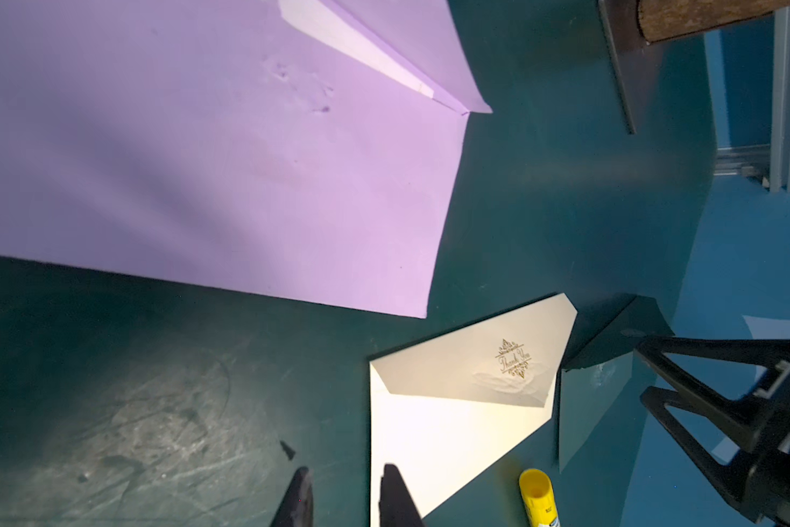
Q: in the gripper's own frame, how should the end effector translate to align with the yellow glue stick near (542, 512) (cm)?
Right by 16.1 centimeters, down by 22.0 centimeters

how far away is the purple envelope near (172, 140) from the camera in this shot
[cm]
Around 11.2 centimeters

What is the two-direction offset between the gripper axis and the purple envelope near (172, 140) (cm)?
Left by 5.4 centimeters, up by 6.8 centimeters

Need to know: does aligning with the dark green envelope near (586, 408) require a leftward move of the jaws? Return a boolean.
False

What's the along-axis gap between the gripper tips and the dark green envelope near (586, 408) (cm)?
Around 20.9 centimeters

Depth estimate for the yellow glue stick near (542, 512), please. [cm]
Around 29.8 centimeters

